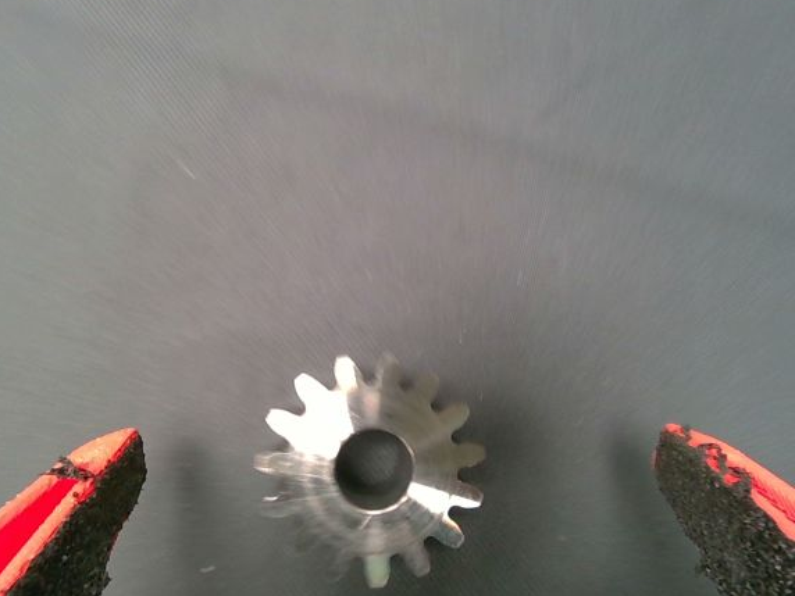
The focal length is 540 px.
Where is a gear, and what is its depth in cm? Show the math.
Location: (370, 464)
Opposite edges: (306, 408), (463, 538)
Span in the image = √((463 - 306)² + (538 - 408)²) = 204 px
Physical span ≈ 3.8 cm
Distance = focal length × physical span / span in the image = 540 × 3.8 / 204 = 10.1 cm
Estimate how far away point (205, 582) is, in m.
0.113
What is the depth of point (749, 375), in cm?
12.6
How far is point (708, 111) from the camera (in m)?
0.135
